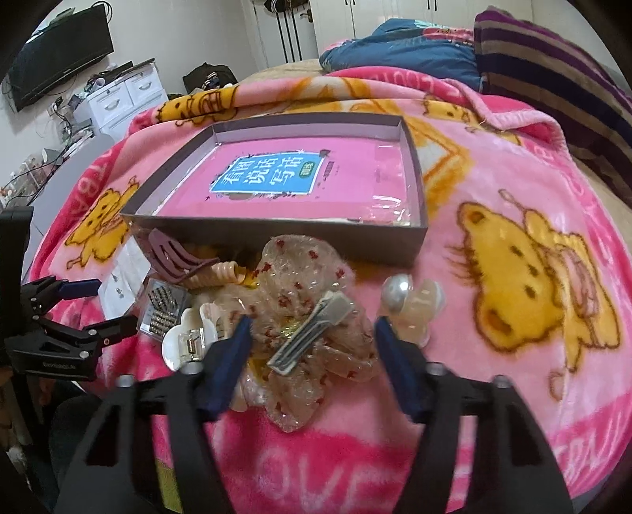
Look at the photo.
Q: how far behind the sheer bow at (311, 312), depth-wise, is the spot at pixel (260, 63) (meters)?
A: About 2.340 metres
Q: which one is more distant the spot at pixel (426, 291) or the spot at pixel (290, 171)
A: The spot at pixel (290, 171)
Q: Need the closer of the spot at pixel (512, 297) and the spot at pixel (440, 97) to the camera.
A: The spot at pixel (512, 297)
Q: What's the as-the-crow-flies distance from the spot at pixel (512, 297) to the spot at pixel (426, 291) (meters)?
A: About 0.096 metres
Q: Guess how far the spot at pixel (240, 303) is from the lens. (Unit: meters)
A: About 0.115 metres
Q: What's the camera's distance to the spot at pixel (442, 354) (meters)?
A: About 0.127 metres
